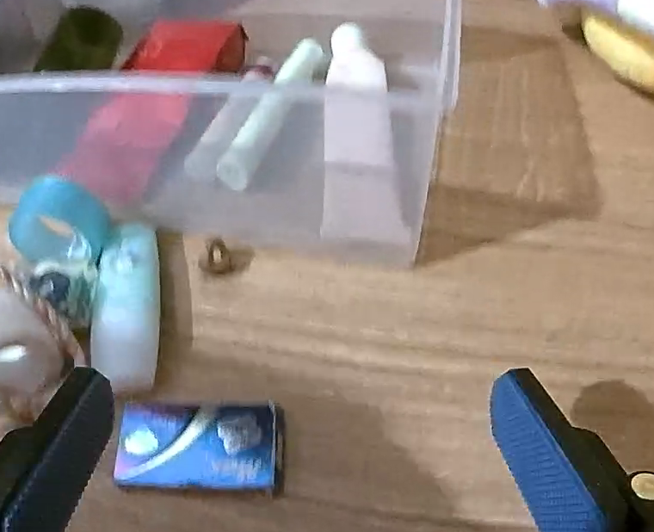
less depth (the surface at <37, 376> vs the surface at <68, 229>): the surface at <37, 376>
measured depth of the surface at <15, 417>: 14.9 cm
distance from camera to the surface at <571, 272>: 17.6 cm
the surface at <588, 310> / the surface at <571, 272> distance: 1.7 cm
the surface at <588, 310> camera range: 16.6 cm
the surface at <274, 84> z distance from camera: 13.7 cm
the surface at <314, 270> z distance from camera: 18.5 cm
